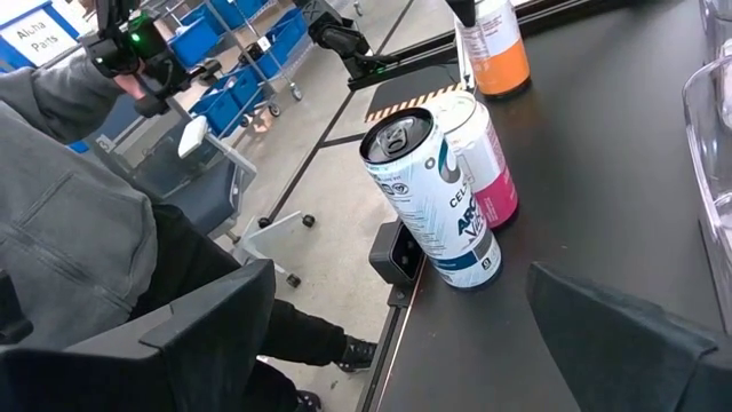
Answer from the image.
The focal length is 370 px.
**Question:** I'm wondering whether the white-and-blue can near (410, 160) is less wide than 0.1 meters.
**Answer:** Yep

**Question:** i need the depth for the grey sleeve near (62, 97)
In m, please. Digits only.
**Answer:** 0.517

**Question:** Please estimate how far the white-and-blue can near (410, 160) lies from the grey sleeve near (62, 97). In m, please. Digits only.
**Answer:** 0.552

